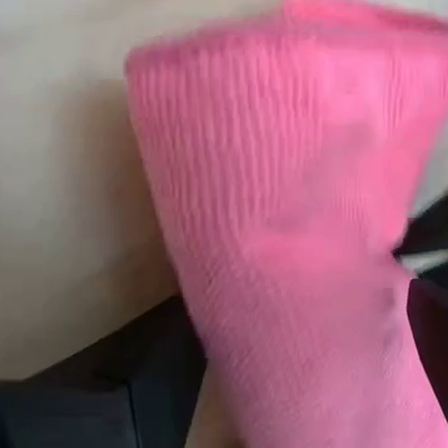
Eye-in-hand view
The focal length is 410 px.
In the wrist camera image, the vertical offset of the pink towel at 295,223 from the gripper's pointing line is 2.6 cm up.
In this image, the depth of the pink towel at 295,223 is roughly 8.7 cm.
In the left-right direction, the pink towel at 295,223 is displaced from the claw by 0.7 cm left.
